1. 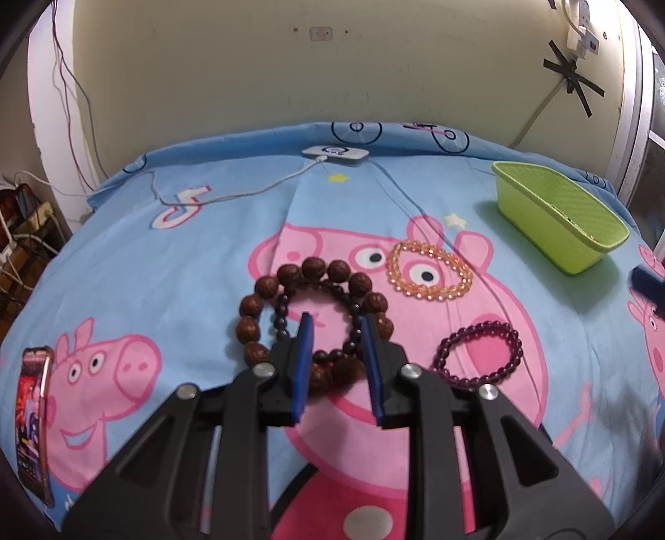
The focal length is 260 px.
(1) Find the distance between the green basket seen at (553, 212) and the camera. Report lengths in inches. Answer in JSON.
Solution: {"value_in": 6.4}
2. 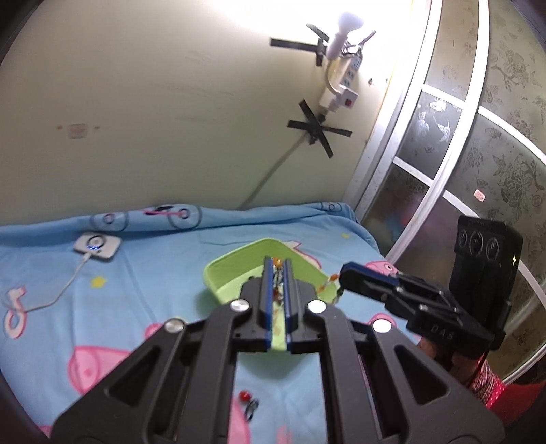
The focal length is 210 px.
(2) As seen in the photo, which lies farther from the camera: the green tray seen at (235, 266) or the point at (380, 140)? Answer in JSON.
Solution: {"value": "point at (380, 140)"}
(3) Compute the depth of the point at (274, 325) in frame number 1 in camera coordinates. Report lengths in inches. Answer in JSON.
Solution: {"value_in": 6.1}
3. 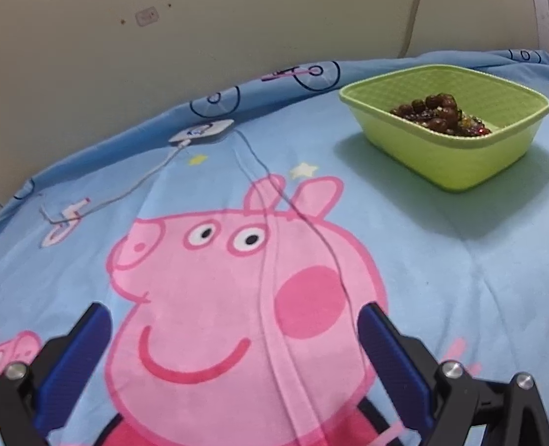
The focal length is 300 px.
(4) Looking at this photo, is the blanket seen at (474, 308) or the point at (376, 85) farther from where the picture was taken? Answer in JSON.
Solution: {"value": "point at (376, 85)"}
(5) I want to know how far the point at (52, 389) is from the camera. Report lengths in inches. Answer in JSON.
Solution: {"value_in": 2.2}
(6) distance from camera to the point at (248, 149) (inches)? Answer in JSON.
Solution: {"value_in": 13.6}
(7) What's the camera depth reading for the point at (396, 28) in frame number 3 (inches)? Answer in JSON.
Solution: {"value_in": 15.1}
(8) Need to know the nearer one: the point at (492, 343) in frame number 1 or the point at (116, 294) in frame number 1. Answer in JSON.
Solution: {"value": "point at (492, 343) in frame number 1"}
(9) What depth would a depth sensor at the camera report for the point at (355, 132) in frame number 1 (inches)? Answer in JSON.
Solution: {"value_in": 14.3}
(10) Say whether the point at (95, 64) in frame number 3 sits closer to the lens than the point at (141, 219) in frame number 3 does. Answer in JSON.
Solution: {"value": false}
